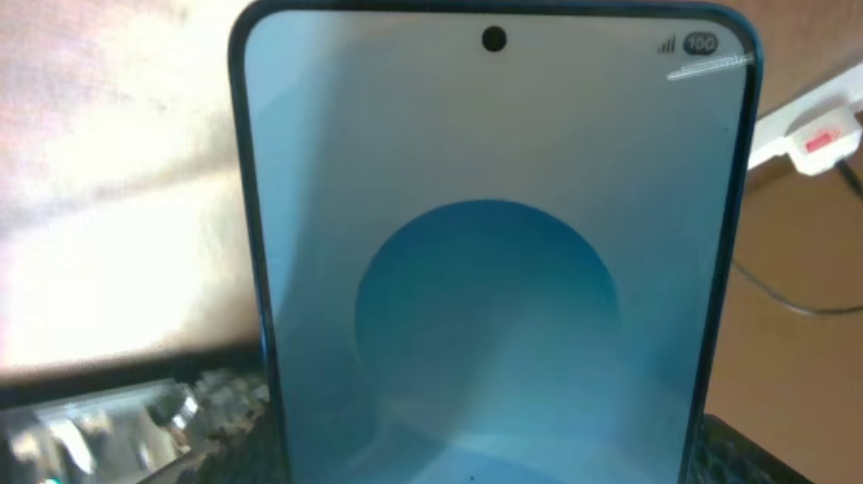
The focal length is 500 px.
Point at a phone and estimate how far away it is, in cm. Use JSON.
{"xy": [492, 143], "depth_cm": 7.3}
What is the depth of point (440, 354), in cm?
8.3
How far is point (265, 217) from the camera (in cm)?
7.6
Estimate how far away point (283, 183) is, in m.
0.075
